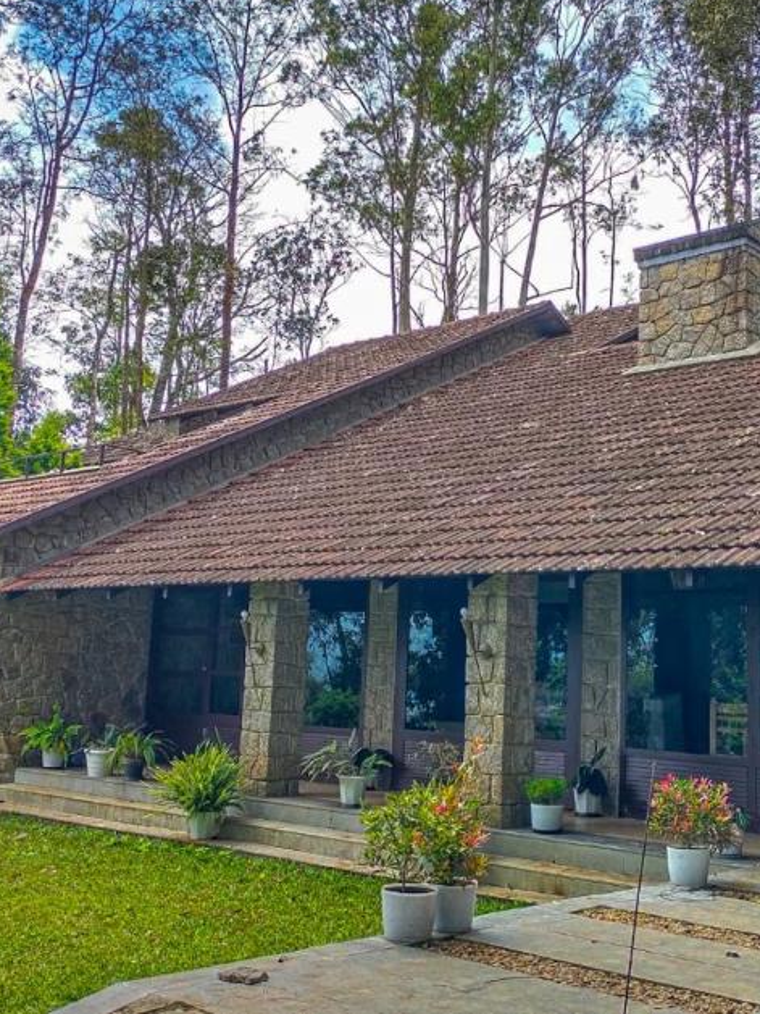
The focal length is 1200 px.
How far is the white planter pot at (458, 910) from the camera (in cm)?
664.8
